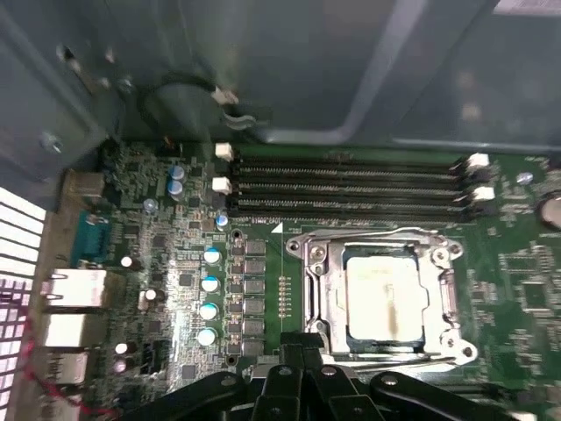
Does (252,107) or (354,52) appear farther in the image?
(252,107)

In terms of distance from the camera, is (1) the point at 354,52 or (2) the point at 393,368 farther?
(2) the point at 393,368

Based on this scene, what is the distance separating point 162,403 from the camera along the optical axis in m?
0.09

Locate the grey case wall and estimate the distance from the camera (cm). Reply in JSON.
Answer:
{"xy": [262, 62], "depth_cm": 15.4}

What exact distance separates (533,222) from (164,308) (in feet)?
0.74

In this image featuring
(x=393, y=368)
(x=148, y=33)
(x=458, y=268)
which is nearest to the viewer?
(x=148, y=33)

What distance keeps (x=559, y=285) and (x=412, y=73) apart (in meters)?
0.16

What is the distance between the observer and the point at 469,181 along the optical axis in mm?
203

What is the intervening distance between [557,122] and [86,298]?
0.854 feet

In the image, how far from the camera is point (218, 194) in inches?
7.62

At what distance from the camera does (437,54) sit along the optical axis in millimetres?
143

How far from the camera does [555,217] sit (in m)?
0.21

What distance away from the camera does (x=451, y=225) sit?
0.680ft

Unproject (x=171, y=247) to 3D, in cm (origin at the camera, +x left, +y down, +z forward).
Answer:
(6.1, 1.8, 19.4)

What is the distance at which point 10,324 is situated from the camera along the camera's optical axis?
13.6cm

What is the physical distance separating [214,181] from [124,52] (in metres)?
0.07

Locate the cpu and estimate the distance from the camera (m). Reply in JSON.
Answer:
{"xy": [386, 298], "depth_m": 0.185}

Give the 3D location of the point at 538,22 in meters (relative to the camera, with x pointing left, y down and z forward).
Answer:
(-0.095, -0.071, 0.127)

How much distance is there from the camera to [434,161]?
0.712ft
